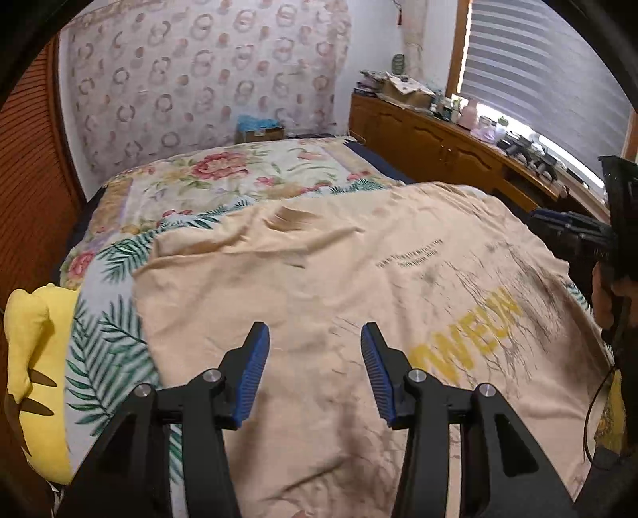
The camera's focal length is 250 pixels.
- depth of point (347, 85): 67.7 in
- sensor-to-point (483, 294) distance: 8.4 in
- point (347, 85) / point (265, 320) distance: 88.8 in
